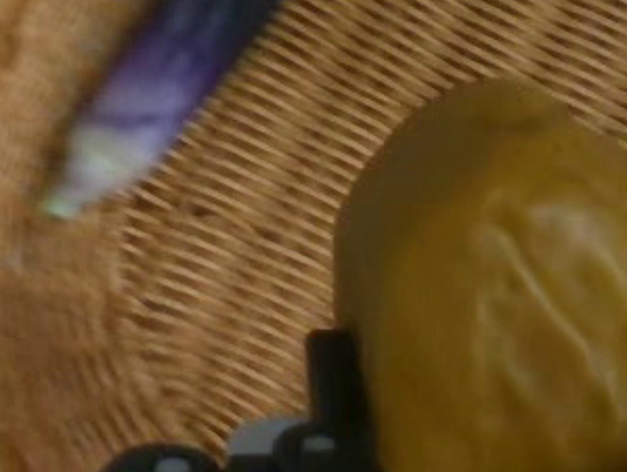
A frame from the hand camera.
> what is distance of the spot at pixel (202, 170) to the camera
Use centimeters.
42 centimeters
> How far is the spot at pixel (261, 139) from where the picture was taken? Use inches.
16 inches
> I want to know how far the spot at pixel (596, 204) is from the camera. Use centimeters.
16 centimeters
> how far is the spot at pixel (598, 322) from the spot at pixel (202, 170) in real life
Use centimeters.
27 centimeters
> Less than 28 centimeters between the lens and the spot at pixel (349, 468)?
yes
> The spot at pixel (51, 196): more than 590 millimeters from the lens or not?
no
